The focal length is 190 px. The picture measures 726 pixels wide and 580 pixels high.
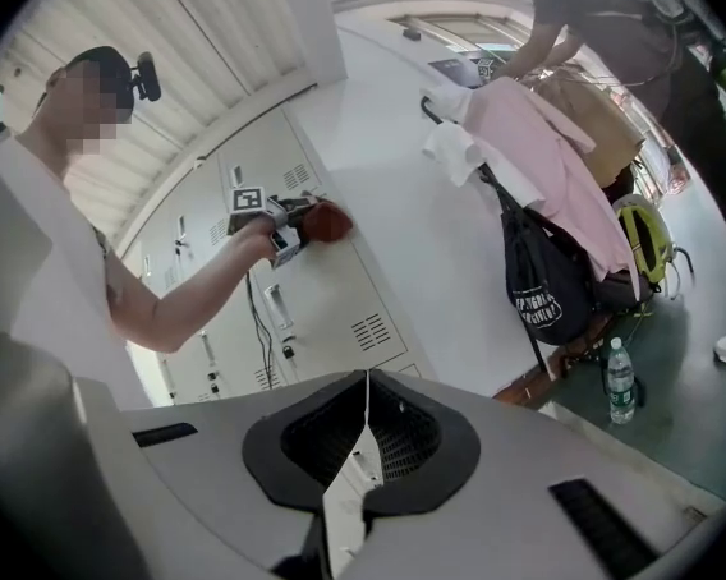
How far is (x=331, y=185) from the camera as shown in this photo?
44.1 cm

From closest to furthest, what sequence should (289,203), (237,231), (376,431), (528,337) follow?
1. (376,431)
2. (237,231)
3. (289,203)
4. (528,337)

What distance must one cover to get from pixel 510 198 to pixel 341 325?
0.70m

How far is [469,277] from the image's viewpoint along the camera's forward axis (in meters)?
0.78

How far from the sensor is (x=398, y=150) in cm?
87.3

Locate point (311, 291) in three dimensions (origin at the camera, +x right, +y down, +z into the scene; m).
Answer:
(-0.118, 0.005, 0.431)

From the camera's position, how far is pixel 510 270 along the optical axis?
55.3cm

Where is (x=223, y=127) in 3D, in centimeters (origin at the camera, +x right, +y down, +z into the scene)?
(-109.5, -125.0, 100.6)

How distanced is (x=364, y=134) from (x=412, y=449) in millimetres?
1281

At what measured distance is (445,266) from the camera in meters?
0.80

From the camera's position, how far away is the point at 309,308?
0.43 m

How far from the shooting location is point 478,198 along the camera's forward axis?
30.85 inches

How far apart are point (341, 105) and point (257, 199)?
1247mm

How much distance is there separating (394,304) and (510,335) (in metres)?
0.70

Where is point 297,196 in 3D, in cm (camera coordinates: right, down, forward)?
(-17.1, -24.2, 45.3)

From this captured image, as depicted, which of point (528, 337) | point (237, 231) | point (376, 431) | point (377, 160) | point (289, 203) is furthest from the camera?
point (377, 160)

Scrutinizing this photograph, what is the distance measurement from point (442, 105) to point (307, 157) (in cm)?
71.9

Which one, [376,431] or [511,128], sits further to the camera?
[511,128]

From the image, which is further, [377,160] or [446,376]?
[377,160]

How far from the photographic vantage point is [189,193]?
0.52 meters

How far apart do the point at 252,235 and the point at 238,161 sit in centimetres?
43.3

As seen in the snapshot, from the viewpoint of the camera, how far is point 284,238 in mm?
338
